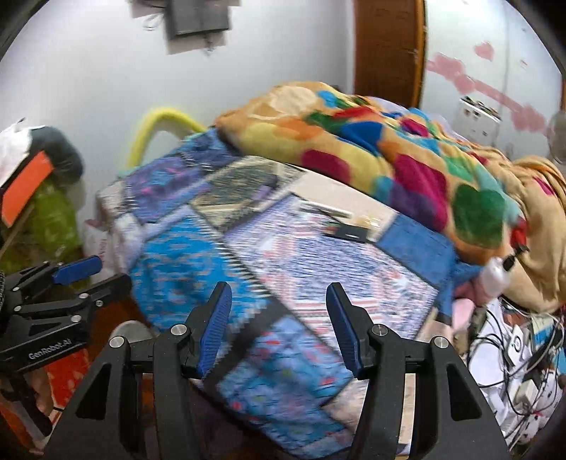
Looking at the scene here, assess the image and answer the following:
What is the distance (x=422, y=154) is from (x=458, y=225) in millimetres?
180

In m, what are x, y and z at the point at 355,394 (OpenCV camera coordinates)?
(0.088, 0.179, 0.185)

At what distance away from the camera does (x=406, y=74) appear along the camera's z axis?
5.289ft

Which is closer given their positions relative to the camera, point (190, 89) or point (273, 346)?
point (273, 346)

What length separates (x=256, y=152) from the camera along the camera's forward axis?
60.3cm

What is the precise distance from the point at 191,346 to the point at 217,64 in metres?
1.56

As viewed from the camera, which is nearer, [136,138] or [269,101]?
[269,101]

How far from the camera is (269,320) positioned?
26.1cm

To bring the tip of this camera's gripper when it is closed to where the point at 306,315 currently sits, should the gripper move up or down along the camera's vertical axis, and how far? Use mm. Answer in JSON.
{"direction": "down", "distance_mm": 66}

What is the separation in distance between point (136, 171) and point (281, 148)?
418 mm

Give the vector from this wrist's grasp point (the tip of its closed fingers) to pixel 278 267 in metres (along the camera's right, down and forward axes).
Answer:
(0.001, 0.011, 0.185)

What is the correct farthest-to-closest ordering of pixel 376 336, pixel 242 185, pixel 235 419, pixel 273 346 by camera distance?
pixel 242 185, pixel 235 419, pixel 273 346, pixel 376 336

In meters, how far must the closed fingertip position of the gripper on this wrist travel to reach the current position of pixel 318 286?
0.17

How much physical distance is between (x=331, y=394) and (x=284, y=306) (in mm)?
129

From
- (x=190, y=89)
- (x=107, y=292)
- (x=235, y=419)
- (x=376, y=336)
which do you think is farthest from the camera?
(x=190, y=89)

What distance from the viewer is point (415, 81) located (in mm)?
1263

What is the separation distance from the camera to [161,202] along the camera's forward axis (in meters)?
0.44

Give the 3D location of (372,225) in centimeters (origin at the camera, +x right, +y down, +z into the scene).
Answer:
(16.6, -1.6, 35.2)

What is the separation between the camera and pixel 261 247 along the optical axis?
34.1 centimetres

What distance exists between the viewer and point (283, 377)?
0.22 metres

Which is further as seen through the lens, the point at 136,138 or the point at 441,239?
the point at 136,138

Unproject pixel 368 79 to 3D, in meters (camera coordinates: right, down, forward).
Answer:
(1.124, -1.905, 2.009)

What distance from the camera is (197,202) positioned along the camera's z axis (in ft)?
1.45

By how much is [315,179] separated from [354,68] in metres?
2.67

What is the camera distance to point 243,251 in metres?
0.34

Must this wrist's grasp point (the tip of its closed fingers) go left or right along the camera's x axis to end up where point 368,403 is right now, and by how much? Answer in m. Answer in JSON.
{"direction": "right", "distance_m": 0.026}

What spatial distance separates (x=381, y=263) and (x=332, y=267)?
7.8cm
